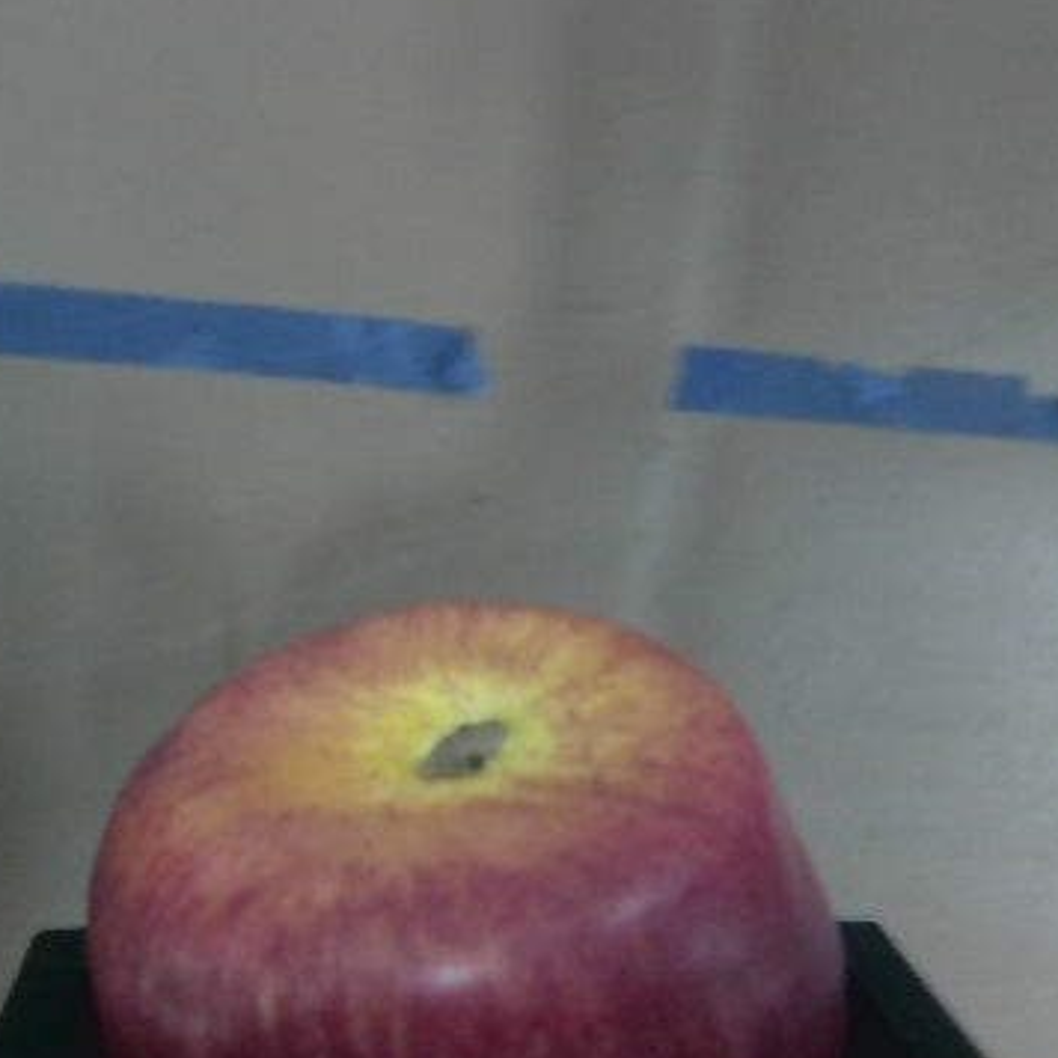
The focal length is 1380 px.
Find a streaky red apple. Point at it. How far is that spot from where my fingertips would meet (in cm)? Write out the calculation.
Where the fingertips would meet: at (450, 975), depth ≈ 16.0 cm
Streaky red apple: at (462, 949), depth ≈ 11.4 cm
Forward = object depth − fingertip depth = 11.4 − 16.0 = -4.6 cm
Right of the fingertips ≈ -0.3 cm
Down from the fingertips ≈ -1.9 cm
Distance = √(forward² + right² + down²) = √((-4.6)² + (-0.3)² + (-1.9)²) = 5.0 cm
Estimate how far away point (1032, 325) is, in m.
0.21
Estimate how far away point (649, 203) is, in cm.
20.0
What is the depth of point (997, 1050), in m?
0.24
